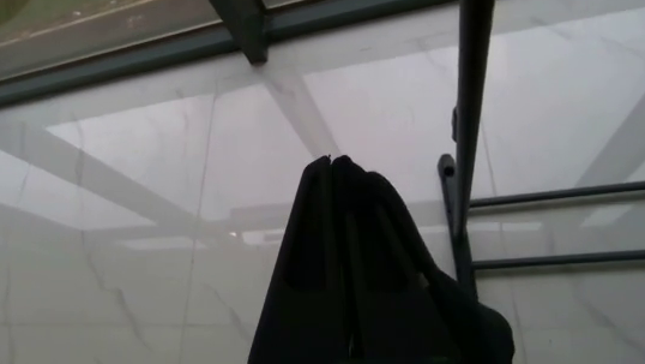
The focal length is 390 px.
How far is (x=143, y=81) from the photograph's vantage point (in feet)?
4.164

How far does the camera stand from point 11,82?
131.9 cm

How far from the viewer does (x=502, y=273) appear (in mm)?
887

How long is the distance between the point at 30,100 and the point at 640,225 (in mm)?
1836

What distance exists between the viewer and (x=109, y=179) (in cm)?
118.1

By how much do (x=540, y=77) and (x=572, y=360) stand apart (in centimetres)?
64.7

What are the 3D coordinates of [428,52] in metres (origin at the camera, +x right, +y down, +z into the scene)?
(0.291, -0.359, 1.107)

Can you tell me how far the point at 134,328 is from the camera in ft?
3.374

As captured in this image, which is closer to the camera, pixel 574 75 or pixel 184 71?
pixel 574 75

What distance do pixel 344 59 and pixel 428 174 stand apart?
425 millimetres

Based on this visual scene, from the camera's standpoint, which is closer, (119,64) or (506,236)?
(506,236)

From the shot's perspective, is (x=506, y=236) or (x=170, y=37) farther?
(x=170, y=37)

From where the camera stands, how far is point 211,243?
1.053m

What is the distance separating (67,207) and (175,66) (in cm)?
56.7

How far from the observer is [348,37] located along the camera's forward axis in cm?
117.4

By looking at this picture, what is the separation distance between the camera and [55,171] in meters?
1.233

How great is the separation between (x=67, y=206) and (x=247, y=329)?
2.381 ft

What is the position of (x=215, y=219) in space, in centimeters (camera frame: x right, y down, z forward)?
(-30.0, 10.3, 107.2)

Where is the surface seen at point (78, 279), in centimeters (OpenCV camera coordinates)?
(-72.2, 28.8, 110.9)

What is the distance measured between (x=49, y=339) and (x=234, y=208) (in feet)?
2.144

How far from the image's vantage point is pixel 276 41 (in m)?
1.209
